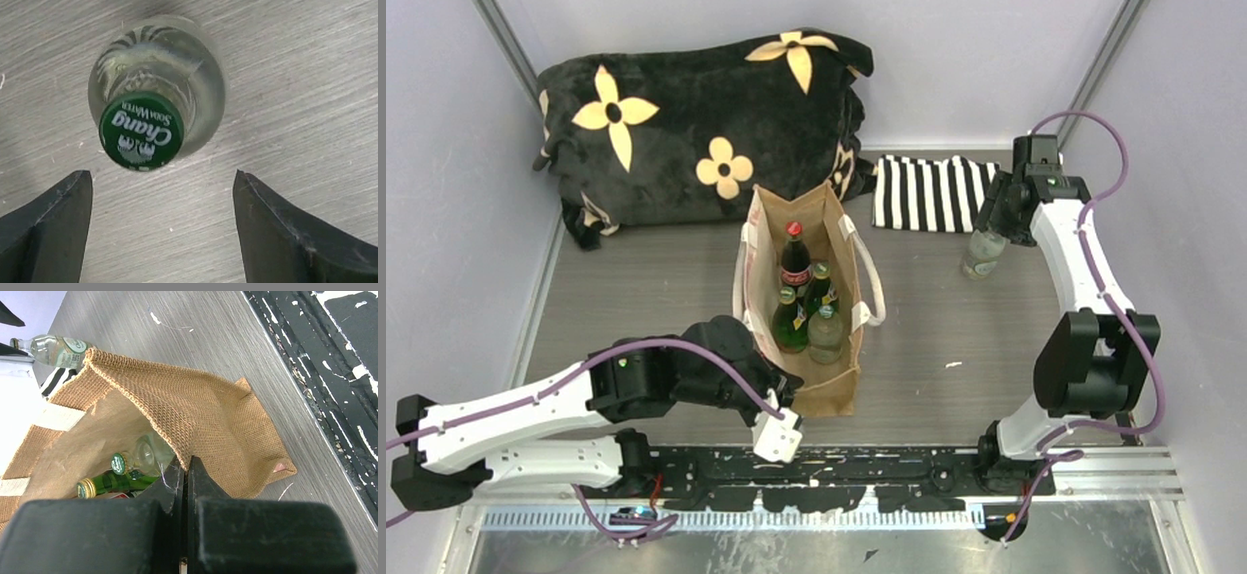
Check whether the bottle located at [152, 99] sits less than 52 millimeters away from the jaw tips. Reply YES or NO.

YES

